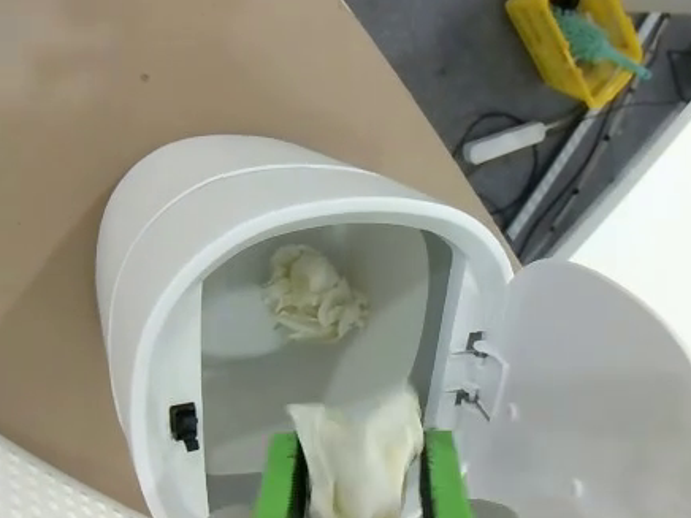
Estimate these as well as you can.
(1) Let me check the distance from the open white bin at (x=344, y=374) to the crumpled paper wad at (x=357, y=471).
A: 1.8 centimetres B: 15.1 centimetres C: 3.7 centimetres D: 7.4 centimetres
Solution: B
(2) Give me the range from the camera to the crumpled paper wad at (x=357, y=471).
A: 12.8 centimetres B: 8.9 centimetres C: 6.2 centimetres
Solution: A
(3) What's nearer the camera in this picture, the open white bin at (x=344, y=374) or pixel (x=479, y=281)?
A: the open white bin at (x=344, y=374) B: pixel (x=479, y=281)
Solution: B
(4) depth from camera for pixel (x=133, y=354)
A: 8.1 centimetres B: 14.2 centimetres
Solution: B
(5) Pixel (x=214, y=60): how much farther than pixel (x=358, y=460)?
A: 20.9 centimetres B: 35.6 centimetres C: 12.3 centimetres D: 60.5 centimetres
Solution: C
